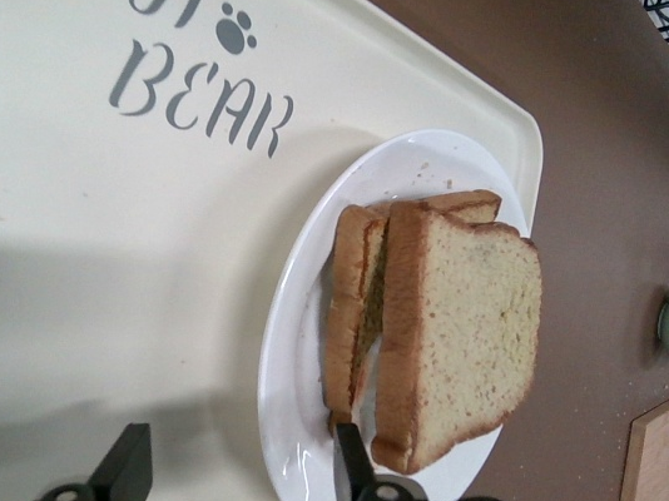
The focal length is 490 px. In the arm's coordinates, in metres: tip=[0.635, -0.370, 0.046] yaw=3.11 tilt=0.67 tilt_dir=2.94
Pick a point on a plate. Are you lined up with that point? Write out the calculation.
Plate: at (427, 162)
Going straight down, the gripper lands at: (171, 391)
Offset right in the picture ≈ 0.131 m
Offset up in the picture ≈ 0.093 m
Picture right, in the arm's axes = (cos(yaw), sin(yaw)) = (cos(3.11), sin(3.11)) = (-1.000, 0.032)
Picture up, in the arm's axes = (-sin(yaw), cos(yaw)) = (-0.032, -1.000)
Move = offset right × picture right + offset up × picture up = 0.131 × (-1.000, 0.032) + 0.093 × (-0.032, -1.000) = (-0.134, -0.089) m
Goal = tip + move = (0.635, -0.370) + (-0.134, -0.089) = (0.501, -0.459) m
Distance to move = √((-0.134)² + (-0.089)²) = 0.161 m
Lined up (within 0.02 m)? 0.161 ≥ 0.02, so no
